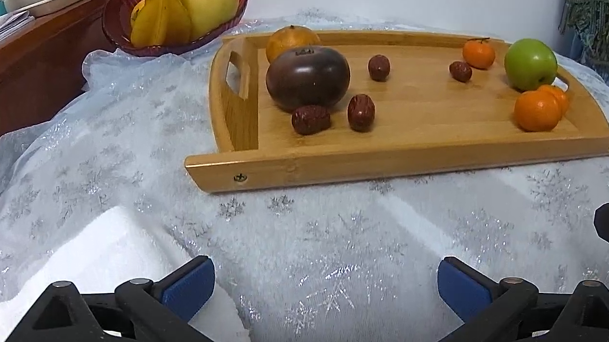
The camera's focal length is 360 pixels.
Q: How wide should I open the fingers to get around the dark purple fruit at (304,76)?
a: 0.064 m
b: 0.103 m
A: a
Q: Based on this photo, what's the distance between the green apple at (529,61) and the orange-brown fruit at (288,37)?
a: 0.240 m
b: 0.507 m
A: a
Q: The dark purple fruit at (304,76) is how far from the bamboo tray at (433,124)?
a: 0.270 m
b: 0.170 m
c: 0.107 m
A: c
